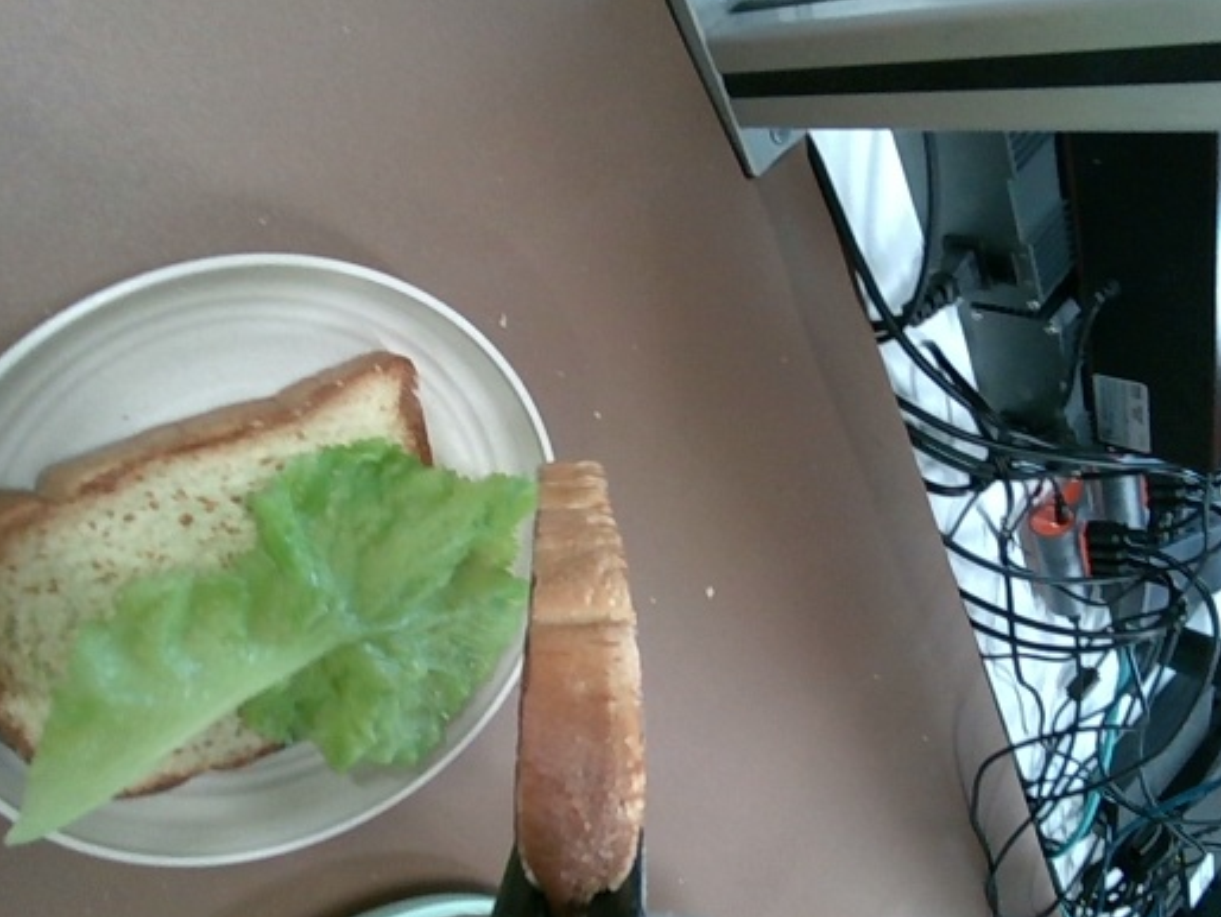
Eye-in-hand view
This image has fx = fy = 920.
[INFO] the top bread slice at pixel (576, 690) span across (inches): 0.7
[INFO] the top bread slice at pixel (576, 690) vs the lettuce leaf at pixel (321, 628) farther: lettuce leaf
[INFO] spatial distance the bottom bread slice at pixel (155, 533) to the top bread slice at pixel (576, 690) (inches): 6.7
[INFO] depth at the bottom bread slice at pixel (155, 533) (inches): 10.0
